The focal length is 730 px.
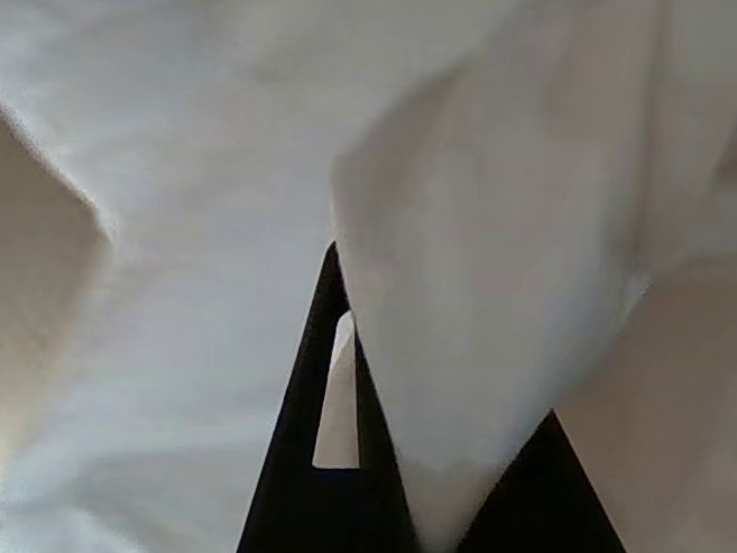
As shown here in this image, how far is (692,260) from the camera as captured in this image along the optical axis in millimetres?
348

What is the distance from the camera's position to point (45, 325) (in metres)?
1.218

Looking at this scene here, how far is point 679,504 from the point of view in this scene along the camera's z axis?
324 mm

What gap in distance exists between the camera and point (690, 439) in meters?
0.329

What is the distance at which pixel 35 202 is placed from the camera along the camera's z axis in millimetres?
1284

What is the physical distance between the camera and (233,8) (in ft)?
1.193

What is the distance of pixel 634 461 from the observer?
33.3 cm

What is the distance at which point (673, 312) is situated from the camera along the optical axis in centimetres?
34.4
